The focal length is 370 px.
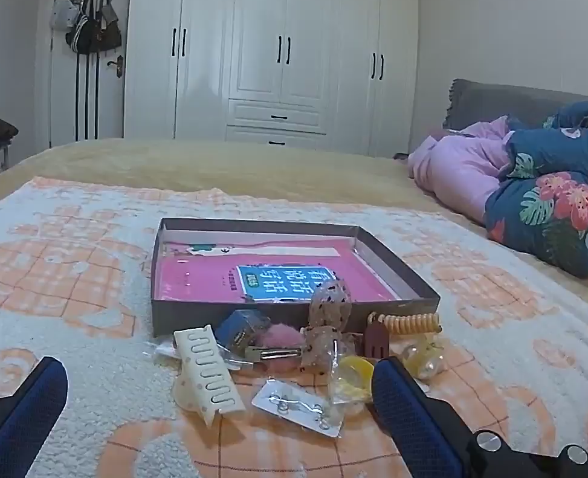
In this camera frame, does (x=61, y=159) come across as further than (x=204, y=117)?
No

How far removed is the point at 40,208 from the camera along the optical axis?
0.55 meters

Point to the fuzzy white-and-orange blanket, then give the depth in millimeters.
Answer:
(37,309), 295 millimeters

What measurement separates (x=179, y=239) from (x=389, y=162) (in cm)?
165.6

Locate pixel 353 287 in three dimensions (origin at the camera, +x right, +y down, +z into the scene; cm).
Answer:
(7.5, 6.0, 46.0)

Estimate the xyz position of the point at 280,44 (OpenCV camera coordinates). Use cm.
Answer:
(-4.5, -149.8, 260.6)

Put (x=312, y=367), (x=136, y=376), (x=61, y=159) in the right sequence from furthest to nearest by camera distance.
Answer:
(x=61, y=159) > (x=312, y=367) > (x=136, y=376)

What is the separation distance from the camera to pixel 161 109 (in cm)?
256.2

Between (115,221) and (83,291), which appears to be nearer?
(83,291)

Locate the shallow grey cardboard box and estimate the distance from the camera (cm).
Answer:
[279,312], 32.8 cm

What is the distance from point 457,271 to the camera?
1.860 feet

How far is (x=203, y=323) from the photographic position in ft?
1.02

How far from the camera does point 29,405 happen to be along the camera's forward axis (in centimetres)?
6.9

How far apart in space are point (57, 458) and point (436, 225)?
827mm

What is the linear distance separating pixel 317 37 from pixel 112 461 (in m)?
3.03

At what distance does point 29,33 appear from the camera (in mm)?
2285

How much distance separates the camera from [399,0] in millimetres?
2658

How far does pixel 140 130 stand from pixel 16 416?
2869mm

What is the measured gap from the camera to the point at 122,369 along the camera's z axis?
0.25 metres
